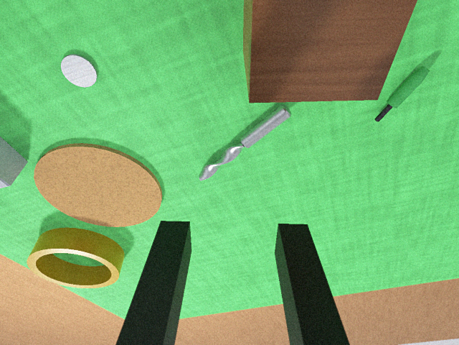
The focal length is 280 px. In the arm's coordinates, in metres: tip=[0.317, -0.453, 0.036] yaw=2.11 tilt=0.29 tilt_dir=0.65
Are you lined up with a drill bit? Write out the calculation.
Drill bit: at (248, 139)
Going straight down, the gripper lands at: (230, 123)
Offset right in the picture ≈ 0.013 m
Offset up in the picture ≈ -0.008 m
Picture right, in the arm's axes = (cos(yaw), sin(yaw)) = (cos(2.11), sin(2.11)) = (-0.513, 0.858)
Picture up, in the arm's axes = (-sin(yaw), cos(yaw)) = (-0.858, -0.513)
Move = offset right × picture right + offset up × picture up = 0.013 × (-0.513, 0.858) + (-0.008) × (-0.858, -0.513) = (0.000, 0.015) m
New position = tip + move = (0.317, -0.453) + (0.000, 0.015) = (0.317, -0.438) m
Distance to move = √(0.000² + 0.015²) = 0.015 m
Lined up (within 0.02 m)? 0.015 < 0.02, so yes
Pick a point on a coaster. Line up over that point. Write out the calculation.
Coaster: at (98, 185)
Going straight down, the gripper lands at: (230, 123)
Offset right in the picture ≈ -0.110 m
Offset up in the picture ≈ -0.060 m
Picture right, in the arm's axes = (cos(yaw), sin(yaw)) = (cos(2.11), sin(2.11)) = (-0.513, 0.858)
Picture up, in the arm's axes = (-sin(yaw), cos(yaw)) = (-0.858, -0.513)
Move = offset right × picture right + offset up × picture up = -0.110 × (-0.513, 0.858) + (-0.060) × (-0.858, -0.513) = (0.108, -0.064) m
New position = tip + move = (0.317, -0.453) + (0.108, -0.064) = (0.425, -0.517) m
Distance to move = √(0.108² + (-0.064)²) = 0.126 m
Lined up before the move (within 0.02 m)? 0.126 ≥ 0.02, so no
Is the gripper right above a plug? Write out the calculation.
Plug: at (404, 90)
Going straight down, the gripper lands at: (230, 123)
Offset right in the picture ≈ 0.109 m
Offset up in the picture ≈ 0.029 m
Picture right, in the arm's axes = (cos(yaw), sin(yaw)) = (cos(2.11), sin(2.11)) = (-0.513, 0.858)
Picture up, in the arm's axes = (-sin(yaw), cos(yaw)) = (-0.858, -0.513)
Move = offset right × picture right + offset up × picture up = 0.109 × (-0.513, 0.858) + 0.029 × (-0.858, -0.513) = (-0.081, 0.079) m
New position = tip + move = (0.317, -0.453) + (-0.081, 0.079) = (0.236, -0.374) m
Distance to move = √((-0.081)² + 0.079²) = 0.113 m
Lined up (within 0.02 m)? 0.113 ≥ 0.02, so no
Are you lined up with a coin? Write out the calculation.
Coin: at (79, 70)
Going straight down, the gripper lands at: (230, 123)
Offset right in the picture ≈ -0.092 m
Offset up in the picture ≈ 0.040 m
Picture right, in the arm's axes = (cos(yaw), sin(yaw)) = (cos(2.11), sin(2.11)) = (-0.513, 0.858)
Picture up, in the arm's axes = (-sin(yaw), cos(yaw)) = (-0.858, -0.513)
Move = offset right × picture right + offset up × picture up = -0.092 × (-0.513, 0.858) + 0.040 × (-0.858, -0.513) = (0.013, -0.099) m
New position = tip + move = (0.317, -0.453) + (0.013, -0.099) = (0.330, -0.552) m
Distance to move = √(0.013² + (-0.099)²) = 0.100 m
Lined up (within 0.02 m)? 0.100 ≥ 0.02, so no
